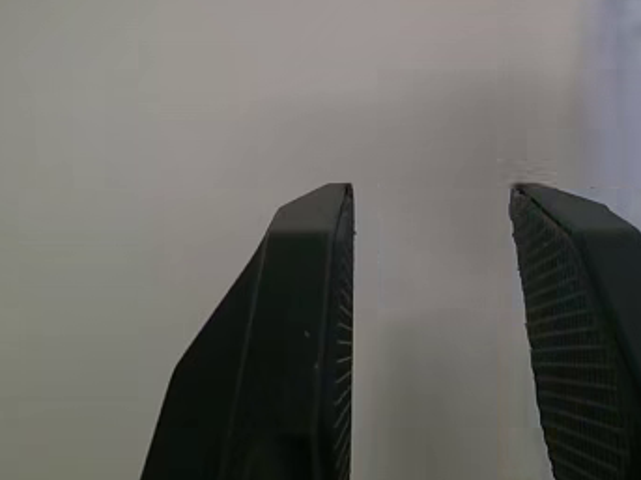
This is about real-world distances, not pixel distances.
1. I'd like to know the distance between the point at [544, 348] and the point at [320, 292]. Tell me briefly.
Around 2.8 centimeters, point to point.
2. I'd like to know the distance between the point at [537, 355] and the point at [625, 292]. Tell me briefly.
Around 2.1 centimeters, point to point.
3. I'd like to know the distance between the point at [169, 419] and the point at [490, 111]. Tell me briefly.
Around 9.3 centimeters, point to point.
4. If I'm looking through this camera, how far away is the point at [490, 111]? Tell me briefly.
13.6 centimeters, roughly.
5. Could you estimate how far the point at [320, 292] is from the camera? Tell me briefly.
Roughly 7.0 centimeters.
